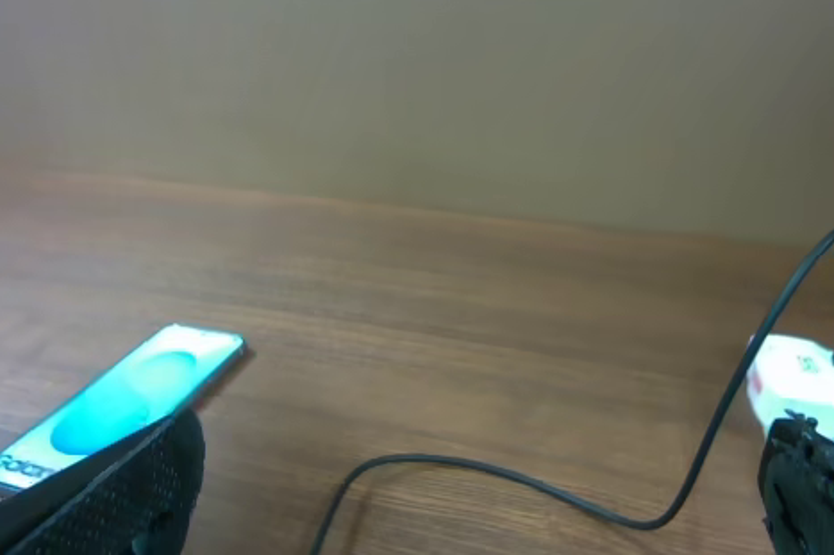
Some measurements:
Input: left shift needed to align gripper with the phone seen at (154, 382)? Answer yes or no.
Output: Yes
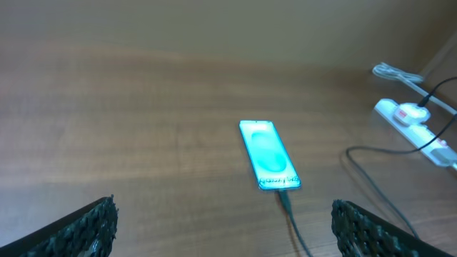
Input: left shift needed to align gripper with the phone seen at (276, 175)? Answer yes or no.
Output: No
